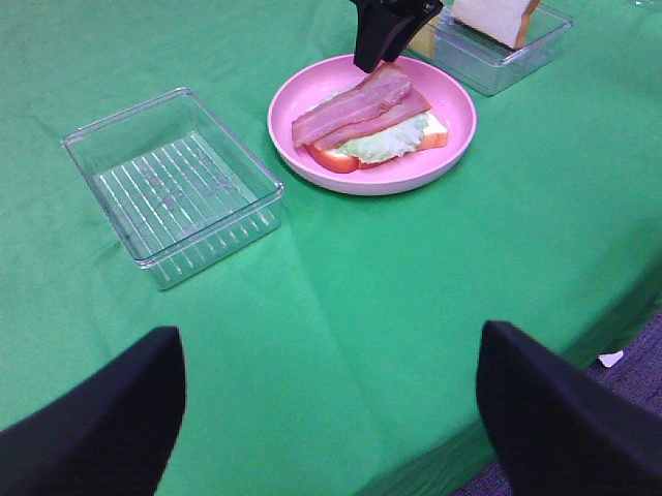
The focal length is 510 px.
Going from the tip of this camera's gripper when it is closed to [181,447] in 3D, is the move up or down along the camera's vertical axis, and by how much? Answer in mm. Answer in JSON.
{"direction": "down", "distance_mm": 118}

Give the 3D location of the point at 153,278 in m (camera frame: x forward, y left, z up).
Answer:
(0.434, 0.149, -0.045)

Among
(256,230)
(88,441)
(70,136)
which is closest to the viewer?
(88,441)

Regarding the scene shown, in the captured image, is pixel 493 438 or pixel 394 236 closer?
pixel 493 438

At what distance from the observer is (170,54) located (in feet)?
2.18

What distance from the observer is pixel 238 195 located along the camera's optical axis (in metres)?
0.49

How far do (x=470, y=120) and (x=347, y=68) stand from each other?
15.8 cm

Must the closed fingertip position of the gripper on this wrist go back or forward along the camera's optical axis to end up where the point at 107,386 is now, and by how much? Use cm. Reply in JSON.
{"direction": "back", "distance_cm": 3.2}

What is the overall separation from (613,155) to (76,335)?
1.700 feet

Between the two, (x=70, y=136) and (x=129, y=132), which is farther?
(x=129, y=132)

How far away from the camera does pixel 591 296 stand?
413 millimetres

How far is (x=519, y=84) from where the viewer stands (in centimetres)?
59.5

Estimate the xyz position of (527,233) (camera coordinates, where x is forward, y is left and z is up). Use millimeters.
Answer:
(454, -175, -7)

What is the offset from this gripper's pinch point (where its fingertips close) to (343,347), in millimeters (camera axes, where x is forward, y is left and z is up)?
(268, -11, -61)

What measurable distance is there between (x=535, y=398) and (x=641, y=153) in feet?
1.68

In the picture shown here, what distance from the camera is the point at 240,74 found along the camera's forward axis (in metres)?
0.63

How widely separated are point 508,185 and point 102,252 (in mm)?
379

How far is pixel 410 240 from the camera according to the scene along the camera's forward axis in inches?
17.83

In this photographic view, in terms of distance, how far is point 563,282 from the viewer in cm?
42.0

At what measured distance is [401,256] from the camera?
0.44 m

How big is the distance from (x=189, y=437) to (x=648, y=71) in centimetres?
62.1

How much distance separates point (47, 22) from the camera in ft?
2.40

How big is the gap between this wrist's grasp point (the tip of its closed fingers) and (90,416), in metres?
0.06

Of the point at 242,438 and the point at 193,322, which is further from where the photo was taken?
the point at 193,322

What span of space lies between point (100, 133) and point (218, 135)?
0.11 metres

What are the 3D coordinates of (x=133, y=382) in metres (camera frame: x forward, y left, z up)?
(0.092, 0.035, -0.028)

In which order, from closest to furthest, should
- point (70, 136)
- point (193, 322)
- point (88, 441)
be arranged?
point (88, 441) → point (193, 322) → point (70, 136)
